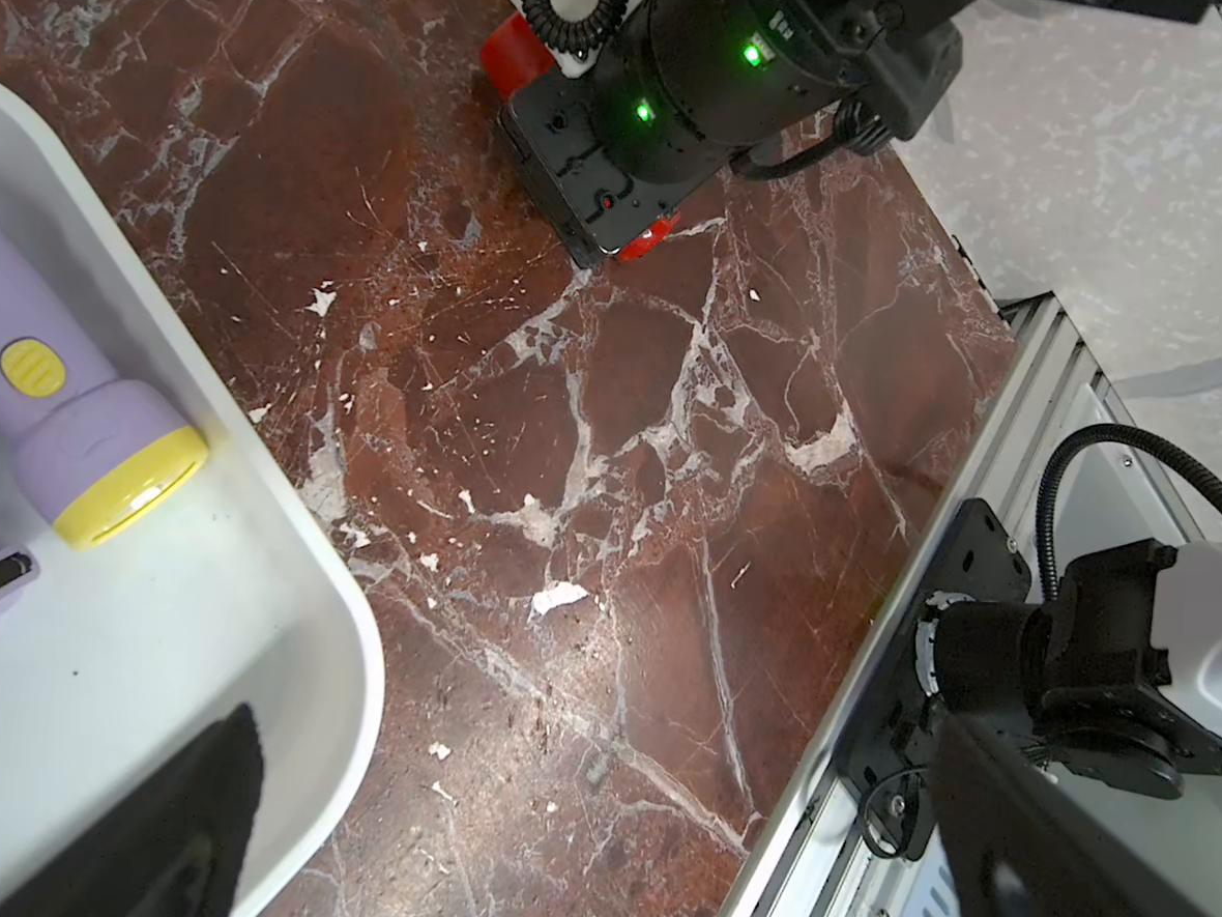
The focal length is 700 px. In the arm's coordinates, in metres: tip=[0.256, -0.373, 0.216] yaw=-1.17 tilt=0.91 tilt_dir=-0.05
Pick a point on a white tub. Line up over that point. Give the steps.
White tub: at (214, 609)
Going straight down, the gripper lands at: (369, 672)
Error right in the image ~ -0.042 m
Error up in the image ~ 0.017 m
Image right, in the arm's axes = (cos(yaw), sin(yaw)) = (cos(-1.17), sin(-1.17)) = (0.390, -0.921)
Image up, in the arm's axes = (-sin(yaw), cos(yaw)) = (0.921, 0.390)
Move = error right * image right + error up * image up = -0.042 * (0.390, -0.921) + 0.017 * (0.921, 0.390) = (-0.001, 0.045) m
Target = tip + move = (0.256, -0.373) + (-0.001, 0.045) = (0.255, -0.328) m
Length of the move = sqrt((-0.001)**2 + 0.045**2) = 0.045 m
Lined up to begin with (within 0.02 m)? 0.045 >= 0.02, so no
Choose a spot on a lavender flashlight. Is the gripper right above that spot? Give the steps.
Lavender flashlight: at (104, 450)
Going straight down, the gripper lands at: (369, 672)
Error right in the image ~ -0.079 m
Error up in the image ~ 0.060 m
Image right, in the arm's axes = (cos(yaw), sin(yaw)) = (cos(-1.17), sin(-1.17)) = (0.390, -0.921)
Image up, in the arm's axes = (-sin(yaw), cos(yaw)) = (0.921, 0.390)
Move = error right * image right + error up * image up = -0.079 * (0.390, -0.921) + 0.060 * (0.921, 0.390) = (0.024, 0.096) m
Target = tip + move = (0.256, -0.373) + (0.024, 0.096) = (0.280, -0.277) m
Length of the move = sqrt(0.024**2 + 0.096**2) = 0.099 m
Lined up (within 0.02 m)? 0.099 >= 0.02, so no
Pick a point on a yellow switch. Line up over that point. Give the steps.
Yellow switch: at (28, 359)
Going straight down, the gripper lands at: (369, 672)
Error right in the image ~ -0.103 m
Error up in the image ~ 0.083 m
Image right, in the arm's axes = (cos(yaw), sin(yaw)) = (cos(-1.17), sin(-1.17)) = (0.390, -0.921)
Image up, in the arm's axes = (-sin(yaw), cos(yaw)) = (0.921, 0.390)
Move = error right * image right + error up * image up = -0.103 * (0.390, -0.921) + 0.083 * (0.921, 0.390) = (0.036, 0.127) m
Target = tip + move = (0.256, -0.373) + (0.036, 0.127) = (0.292, -0.246) m
Length of the move = sqrt(0.036**2 + 0.127**2) = 0.132 m
Lined up to begin with (within 0.02 m)? 0.132 >= 0.02, so no
